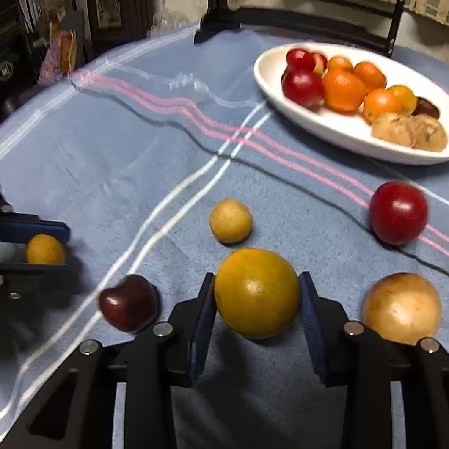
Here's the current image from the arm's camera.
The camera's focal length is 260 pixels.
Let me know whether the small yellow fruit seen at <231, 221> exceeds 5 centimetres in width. no
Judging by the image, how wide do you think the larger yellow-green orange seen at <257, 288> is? About 3.6 centimetres across.
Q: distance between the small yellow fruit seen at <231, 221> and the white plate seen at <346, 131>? I'd say 10.4 centimetres.
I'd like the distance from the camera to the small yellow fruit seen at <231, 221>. It's about 14.5 centimetres away.
